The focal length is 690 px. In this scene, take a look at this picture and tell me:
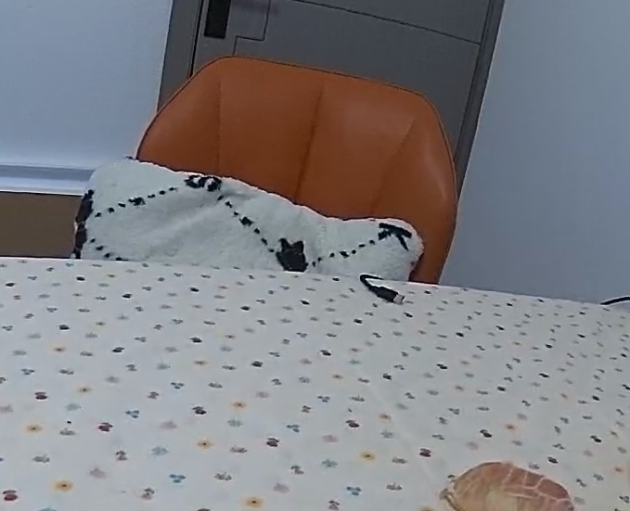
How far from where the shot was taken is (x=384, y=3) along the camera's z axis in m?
1.775

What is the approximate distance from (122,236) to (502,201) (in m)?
1.197

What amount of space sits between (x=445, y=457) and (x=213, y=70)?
831 millimetres

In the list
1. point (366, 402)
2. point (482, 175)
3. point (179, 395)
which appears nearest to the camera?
point (179, 395)

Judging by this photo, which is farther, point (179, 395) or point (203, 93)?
point (203, 93)

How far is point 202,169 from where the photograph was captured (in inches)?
40.37

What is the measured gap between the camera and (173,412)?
0.368 metres

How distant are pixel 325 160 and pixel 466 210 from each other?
999 mm

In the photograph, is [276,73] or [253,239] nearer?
[253,239]

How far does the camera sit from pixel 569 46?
158.6cm

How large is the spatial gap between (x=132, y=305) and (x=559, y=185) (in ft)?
4.390

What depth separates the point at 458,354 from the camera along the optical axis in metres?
0.523

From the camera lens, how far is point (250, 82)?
106.6cm

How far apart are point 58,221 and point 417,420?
4.497 ft

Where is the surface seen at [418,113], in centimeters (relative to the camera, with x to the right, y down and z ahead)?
(16.1, -22.2, 104.9)

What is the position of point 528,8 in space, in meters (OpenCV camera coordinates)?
(0.583, -0.688, 1.746)

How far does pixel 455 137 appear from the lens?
1966 millimetres

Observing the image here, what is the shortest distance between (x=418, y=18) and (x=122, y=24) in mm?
782

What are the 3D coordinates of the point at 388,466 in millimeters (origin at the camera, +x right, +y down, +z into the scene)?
(41, 113, 361)

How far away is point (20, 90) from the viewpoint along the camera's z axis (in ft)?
5.194

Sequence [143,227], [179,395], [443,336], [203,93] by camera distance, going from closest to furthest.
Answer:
[179,395]
[443,336]
[143,227]
[203,93]

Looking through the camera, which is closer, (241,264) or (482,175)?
(241,264)

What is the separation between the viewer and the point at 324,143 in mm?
1074
